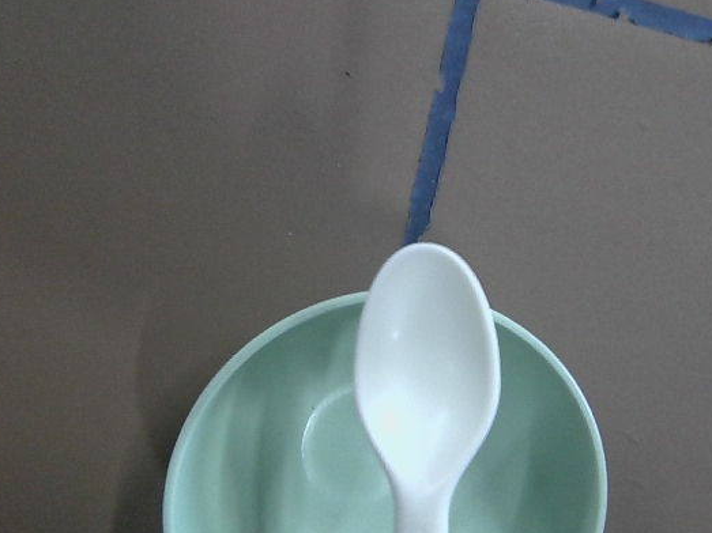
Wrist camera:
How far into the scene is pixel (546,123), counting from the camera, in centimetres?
About 24.2 centimetres.
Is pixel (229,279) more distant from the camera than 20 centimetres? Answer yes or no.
Yes.
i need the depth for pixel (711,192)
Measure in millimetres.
About 251 millimetres.
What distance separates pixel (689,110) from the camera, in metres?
About 0.247 metres.
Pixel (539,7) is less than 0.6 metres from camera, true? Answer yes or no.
Yes.
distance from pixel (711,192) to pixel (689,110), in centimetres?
About 3.4 centimetres.
